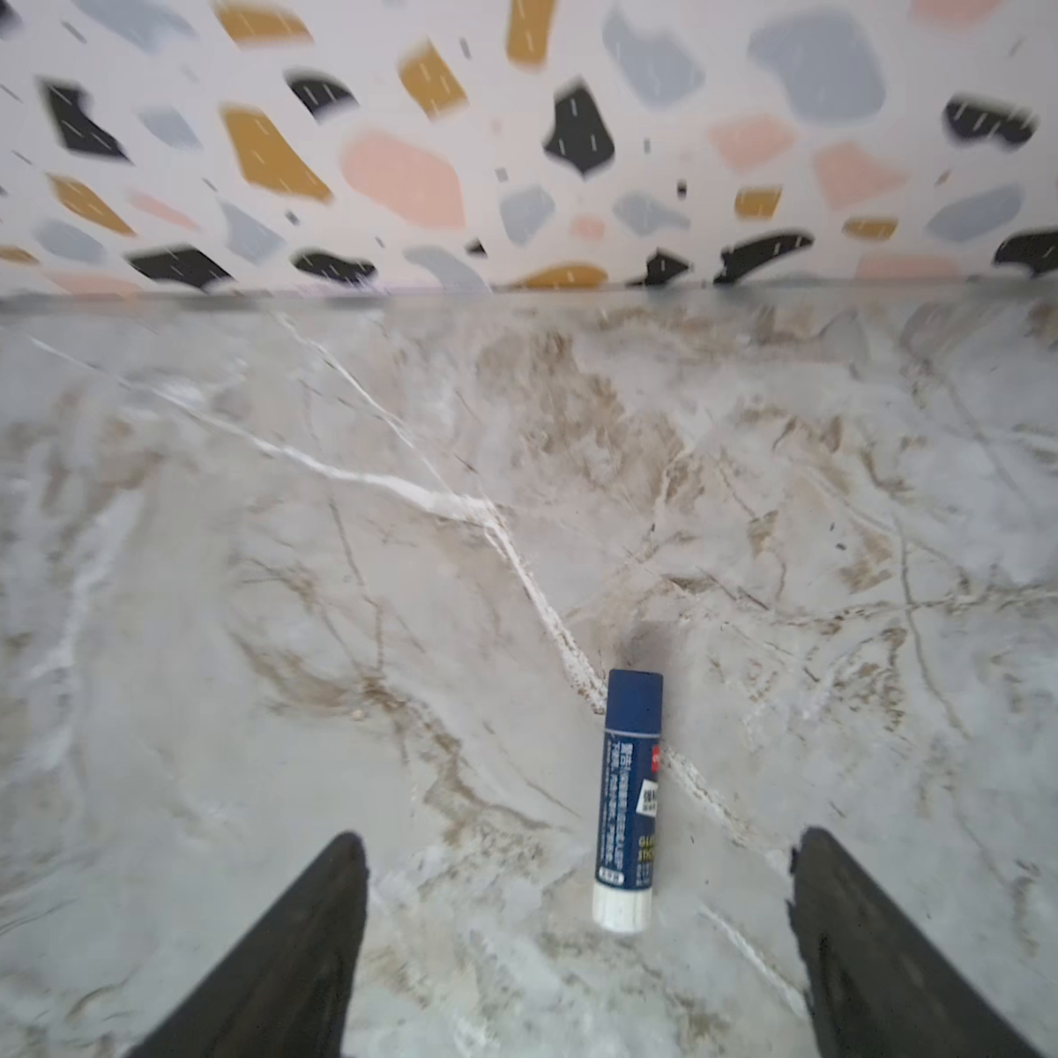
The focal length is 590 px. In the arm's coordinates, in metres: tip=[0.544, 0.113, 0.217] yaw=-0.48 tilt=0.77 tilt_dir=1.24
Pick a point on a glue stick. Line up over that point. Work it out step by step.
Glue stick: at (631, 796)
Where the gripper would land: (630, 768)
Offset right in the picture ≈ 0.000 m
Offset up in the picture ≈ -0.011 m
Picture right, in the arm's axes = (cos(yaw), sin(yaw)) = (cos(-0.48), sin(-0.48)) = (0.887, -0.462)
Picture up, in the arm's axes = (-sin(yaw), cos(yaw)) = (0.462, 0.887)
Move = offset right × picture right + offset up × picture up = 0.000 × (0.887, -0.462) + (-0.011) × (0.462, 0.887) = (-0.005, -0.010) m
Goal = tip + move = (0.544, 0.113) + (-0.005, -0.010) = (0.539, 0.103) m
Distance to move = √((-0.005)² + (-0.010)²) = 0.011 m
Lined up before moving (within 0.02 m)? 0.011 < 0.02, so yes
